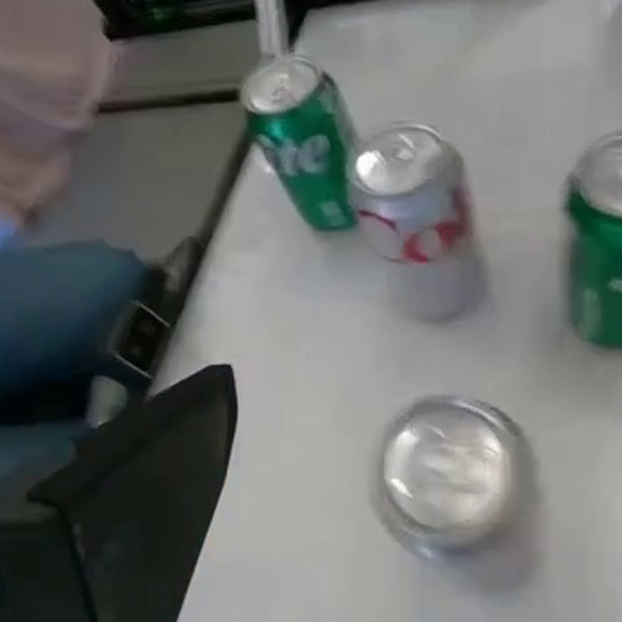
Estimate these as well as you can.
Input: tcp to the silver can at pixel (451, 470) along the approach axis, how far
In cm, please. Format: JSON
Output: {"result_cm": 7.9}
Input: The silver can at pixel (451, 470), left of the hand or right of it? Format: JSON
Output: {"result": "right"}
